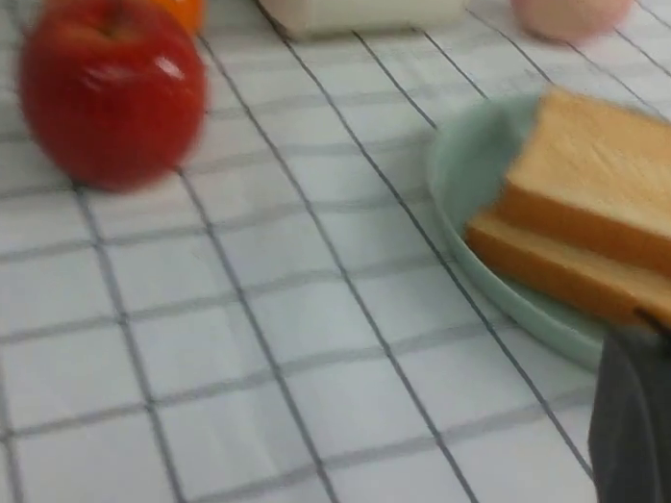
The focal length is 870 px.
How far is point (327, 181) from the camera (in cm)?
42.1
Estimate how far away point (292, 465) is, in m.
0.30
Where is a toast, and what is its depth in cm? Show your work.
Position in the image: (592, 283)
Edge pixels: (598, 317), (617, 261)
Apparent size = sqrt((617 - 598)**2 + (317 - 261)**2) = 59 px
True size ~ 2.5 cm
Depth = focal length * true size / apparent size = 870 * 2.5 / 59 = 36.9 cm
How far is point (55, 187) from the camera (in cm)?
39.0
